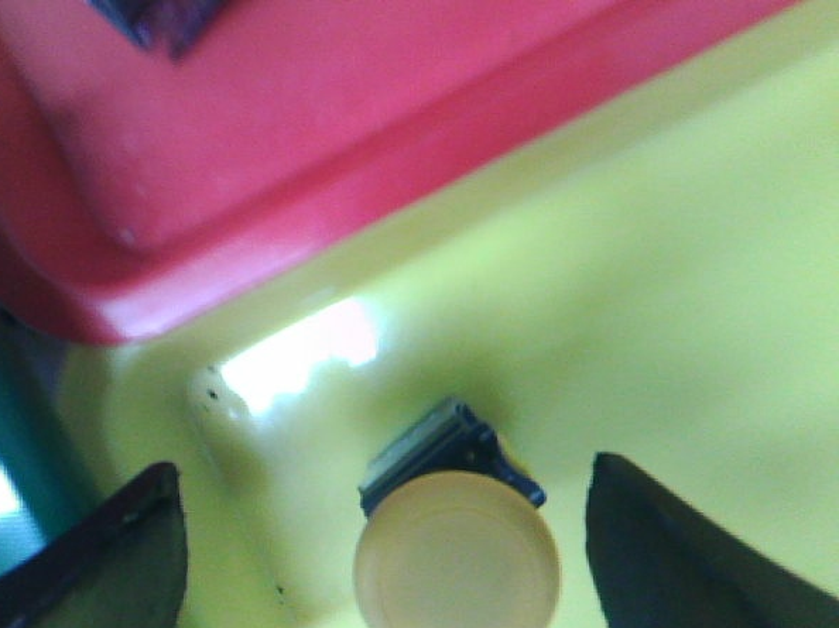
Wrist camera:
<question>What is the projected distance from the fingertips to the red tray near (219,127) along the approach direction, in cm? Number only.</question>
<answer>10.9</answer>
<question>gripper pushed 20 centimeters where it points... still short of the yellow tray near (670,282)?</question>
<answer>Nope</answer>
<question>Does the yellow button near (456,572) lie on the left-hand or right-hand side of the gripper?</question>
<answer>right</answer>
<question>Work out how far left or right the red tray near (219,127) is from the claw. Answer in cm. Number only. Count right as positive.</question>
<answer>-5.1</answer>
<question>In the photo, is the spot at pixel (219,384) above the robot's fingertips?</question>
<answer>Yep</answer>
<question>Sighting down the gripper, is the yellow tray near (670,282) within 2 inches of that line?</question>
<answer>Nope</answer>
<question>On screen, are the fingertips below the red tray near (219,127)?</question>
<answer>Yep</answer>
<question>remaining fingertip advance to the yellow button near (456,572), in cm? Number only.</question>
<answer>0.7</answer>
